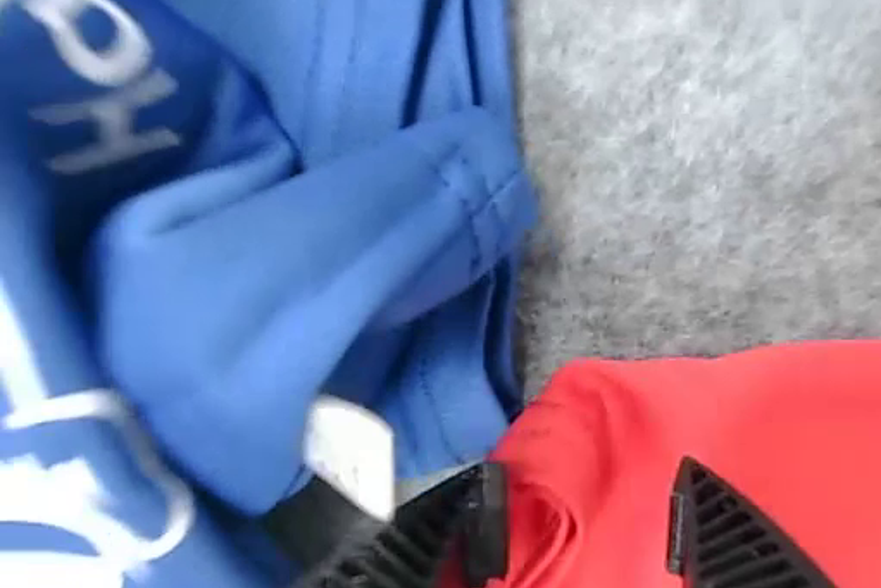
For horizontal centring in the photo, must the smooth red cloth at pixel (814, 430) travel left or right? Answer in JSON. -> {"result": "left"}
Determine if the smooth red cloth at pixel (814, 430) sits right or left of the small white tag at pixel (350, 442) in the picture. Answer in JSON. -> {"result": "right"}
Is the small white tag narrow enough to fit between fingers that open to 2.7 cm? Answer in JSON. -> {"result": true}
